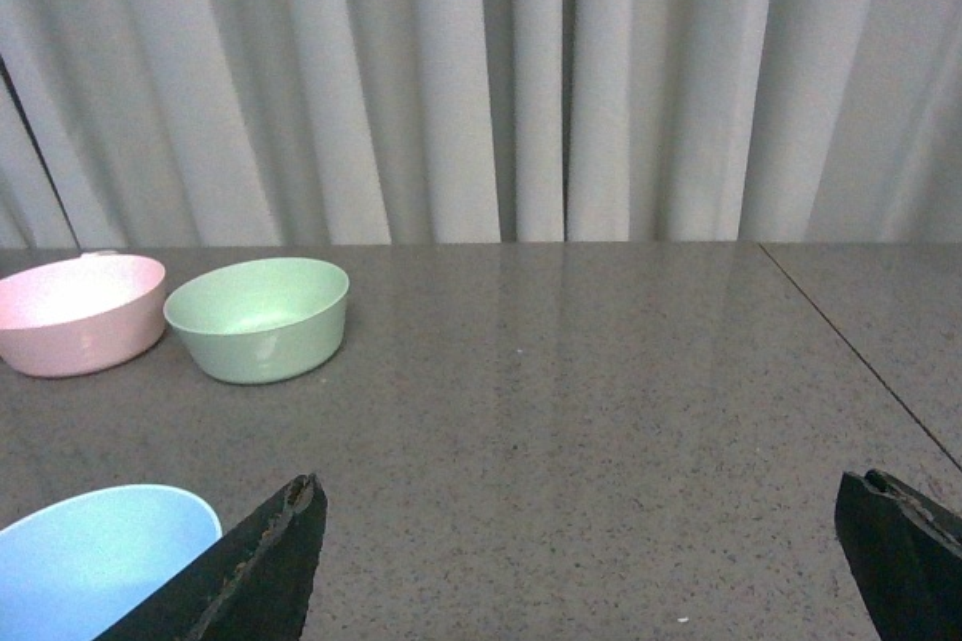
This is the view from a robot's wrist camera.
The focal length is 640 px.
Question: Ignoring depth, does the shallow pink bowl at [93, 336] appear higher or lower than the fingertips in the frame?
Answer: higher

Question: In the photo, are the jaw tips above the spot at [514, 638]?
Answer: yes

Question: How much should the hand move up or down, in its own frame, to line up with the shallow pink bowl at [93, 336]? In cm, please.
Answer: 13.1 cm down

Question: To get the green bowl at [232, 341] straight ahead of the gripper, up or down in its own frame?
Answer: down

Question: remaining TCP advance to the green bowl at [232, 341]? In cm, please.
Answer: 25.6 cm

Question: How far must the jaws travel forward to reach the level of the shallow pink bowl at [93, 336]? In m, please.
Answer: 0.281 m

